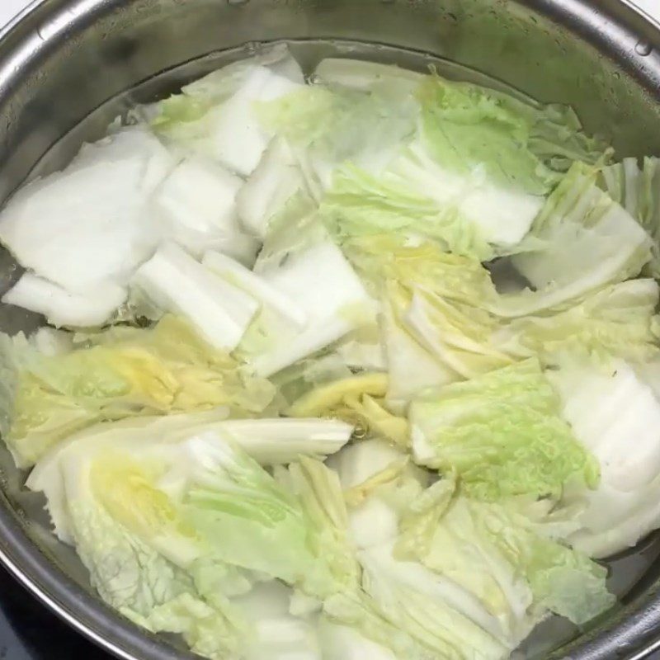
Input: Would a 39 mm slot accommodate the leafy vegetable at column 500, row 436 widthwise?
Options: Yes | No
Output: No
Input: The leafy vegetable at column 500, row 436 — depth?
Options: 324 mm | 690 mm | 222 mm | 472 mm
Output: 472 mm
